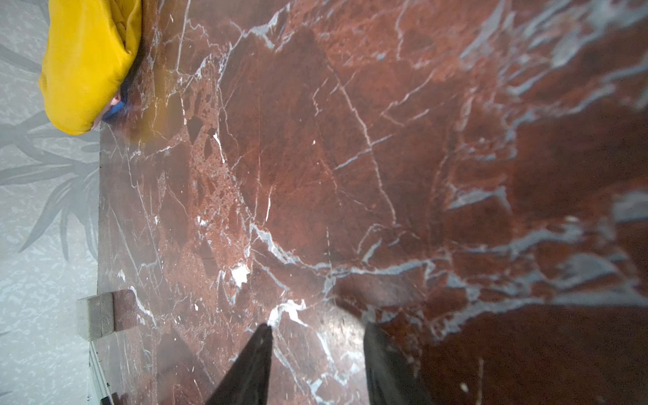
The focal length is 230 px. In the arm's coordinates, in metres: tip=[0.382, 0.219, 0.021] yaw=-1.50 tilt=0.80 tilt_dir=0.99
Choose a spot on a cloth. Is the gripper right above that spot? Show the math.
Cloth: at (95, 28)
Where the gripper would land: (336, 317)
Offset right in the image ≈ -0.320 m
Offset up in the image ≈ 0.246 m
Image right, in the arm's axes = (cos(yaw), sin(yaw)) = (cos(-1.50), sin(-1.50)) = (0.071, -0.997)
Image up, in the arm's axes = (-sin(yaw), cos(yaw)) = (0.997, 0.071)
Move = offset right × image right + offset up × image up = -0.320 × (0.071, -0.997) + 0.246 × (0.997, 0.071) = (0.223, 0.337) m
New position = tip + move = (0.382, 0.219) + (0.223, 0.337) = (0.605, 0.556) m
Distance to move = √(0.223² + 0.337²) = 0.404 m
Lined up (within 0.02 m)? 0.404 ≥ 0.02, so no
